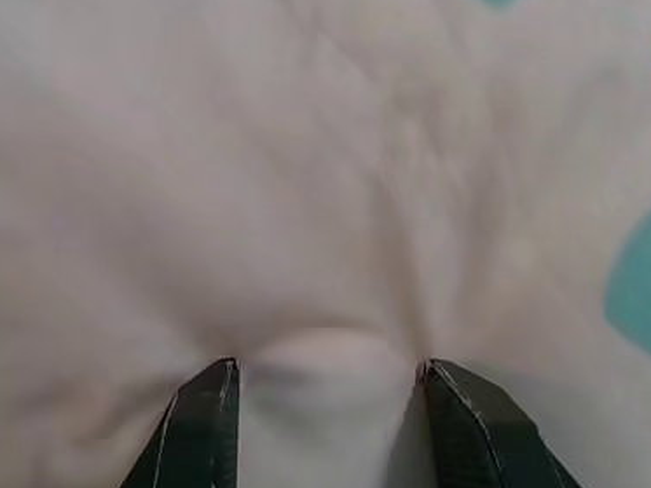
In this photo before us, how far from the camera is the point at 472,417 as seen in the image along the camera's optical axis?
8.8 centimetres

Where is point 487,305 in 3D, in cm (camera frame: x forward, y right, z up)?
(11.1, 2.5, -1.0)

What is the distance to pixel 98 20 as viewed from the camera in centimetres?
11.3

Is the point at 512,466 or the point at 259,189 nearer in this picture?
the point at 512,466

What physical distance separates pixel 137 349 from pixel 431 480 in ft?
0.157

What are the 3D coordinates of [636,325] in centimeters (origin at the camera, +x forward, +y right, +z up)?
(10.5, 4.4, -1.2)

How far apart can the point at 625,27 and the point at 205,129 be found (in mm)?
65

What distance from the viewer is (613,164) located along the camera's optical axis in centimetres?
11.2

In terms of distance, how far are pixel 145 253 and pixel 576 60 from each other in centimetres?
7.1

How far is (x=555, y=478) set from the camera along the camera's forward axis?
7.9 cm

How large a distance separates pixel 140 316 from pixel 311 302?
0.088 ft

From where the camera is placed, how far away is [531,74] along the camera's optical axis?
0.367ft

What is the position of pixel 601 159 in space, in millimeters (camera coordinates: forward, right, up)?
(112, 41, 13)

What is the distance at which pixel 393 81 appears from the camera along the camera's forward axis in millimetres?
113

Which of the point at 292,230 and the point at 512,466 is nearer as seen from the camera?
the point at 512,466

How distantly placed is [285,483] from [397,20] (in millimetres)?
74

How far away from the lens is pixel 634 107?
0.368 feet

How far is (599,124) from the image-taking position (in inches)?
4.39

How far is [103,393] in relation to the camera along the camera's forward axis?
10.8cm

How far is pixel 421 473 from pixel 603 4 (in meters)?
0.074

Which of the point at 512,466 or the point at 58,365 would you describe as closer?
the point at 512,466
